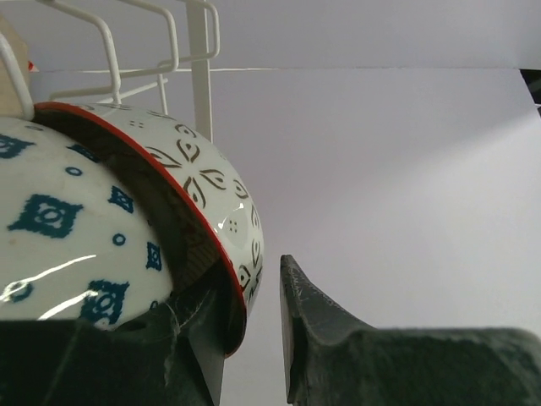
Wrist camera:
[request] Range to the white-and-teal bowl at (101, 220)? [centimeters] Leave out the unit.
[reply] 7.4
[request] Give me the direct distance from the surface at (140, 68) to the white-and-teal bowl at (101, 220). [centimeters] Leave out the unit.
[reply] 52.5
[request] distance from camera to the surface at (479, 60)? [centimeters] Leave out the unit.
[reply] 64.1
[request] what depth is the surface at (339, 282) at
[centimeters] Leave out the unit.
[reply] 51.7
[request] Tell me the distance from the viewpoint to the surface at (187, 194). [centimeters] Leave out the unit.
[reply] 9.0
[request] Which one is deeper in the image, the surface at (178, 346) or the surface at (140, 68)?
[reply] surface at (140, 68)
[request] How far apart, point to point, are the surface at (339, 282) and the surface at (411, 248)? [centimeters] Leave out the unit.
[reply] 14.2
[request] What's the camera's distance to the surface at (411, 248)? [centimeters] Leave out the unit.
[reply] 55.3
